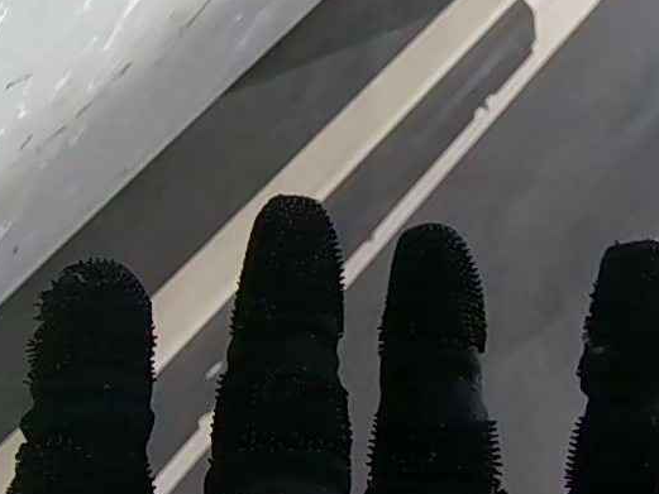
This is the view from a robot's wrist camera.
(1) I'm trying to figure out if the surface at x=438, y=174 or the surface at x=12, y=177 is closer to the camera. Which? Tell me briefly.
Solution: The closer one is the surface at x=12, y=177.
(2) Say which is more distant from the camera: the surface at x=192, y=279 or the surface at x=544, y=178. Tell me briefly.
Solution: That would be the surface at x=544, y=178.
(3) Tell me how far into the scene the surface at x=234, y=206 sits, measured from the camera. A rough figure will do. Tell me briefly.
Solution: 54 cm or so.
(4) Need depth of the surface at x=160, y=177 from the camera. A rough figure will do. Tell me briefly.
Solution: Roughly 53 cm from the viewpoint.
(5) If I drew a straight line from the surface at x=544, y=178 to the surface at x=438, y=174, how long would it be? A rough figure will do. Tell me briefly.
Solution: They're about 10 cm apart.
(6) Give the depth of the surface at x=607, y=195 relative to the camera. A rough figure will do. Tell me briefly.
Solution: Approximately 62 cm.
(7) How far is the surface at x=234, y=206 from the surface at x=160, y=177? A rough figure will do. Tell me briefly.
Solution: roughly 6 cm
